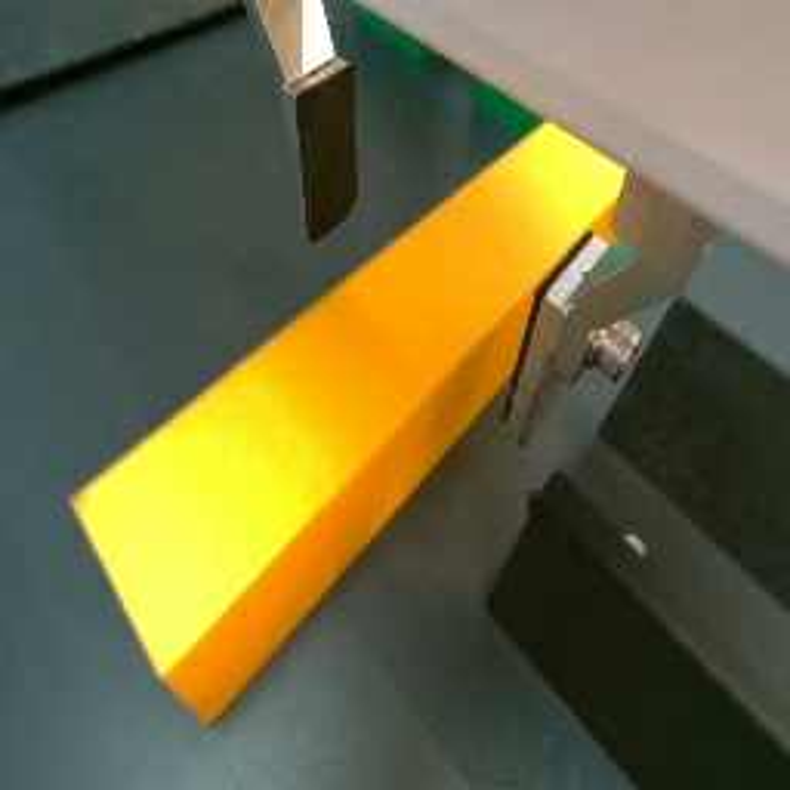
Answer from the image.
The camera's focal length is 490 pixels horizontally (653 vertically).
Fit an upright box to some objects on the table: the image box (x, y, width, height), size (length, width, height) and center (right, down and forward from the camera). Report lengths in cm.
yellow rectangular block: [74, 127, 549, 595], [18.0, 3.9, 3.8], [0.8, -0.8, 15.0] cm

